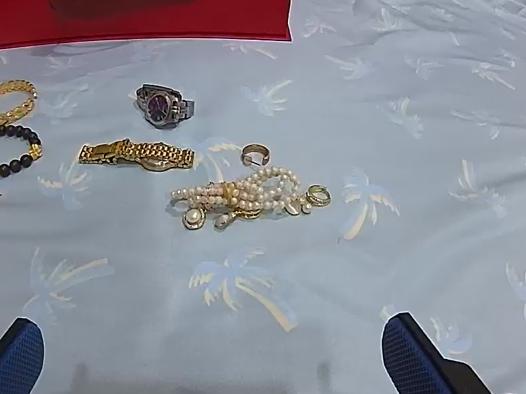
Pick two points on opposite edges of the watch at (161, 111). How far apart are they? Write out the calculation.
Real size ≈ 2.8 cm
Edge pixels: (156, 127), (169, 88)
Size in the image = √((169 − 156)² + (127 − 88)²) = 41 px
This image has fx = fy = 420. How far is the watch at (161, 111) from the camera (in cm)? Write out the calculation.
Distance = focal length × real size / size in the image = 420 × 2.8 / 41 = 28.7 cm
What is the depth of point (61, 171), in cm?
25.6
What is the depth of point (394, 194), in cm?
24.2
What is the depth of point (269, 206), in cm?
23.3
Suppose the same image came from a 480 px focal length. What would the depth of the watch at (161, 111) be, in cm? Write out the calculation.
Distance = focal length × real size / size in the image = 480 × 2.8 / 41 = 32.8 cm
